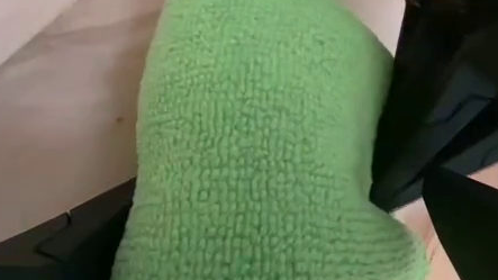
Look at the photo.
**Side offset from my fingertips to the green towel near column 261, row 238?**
Left by 1.3 cm.

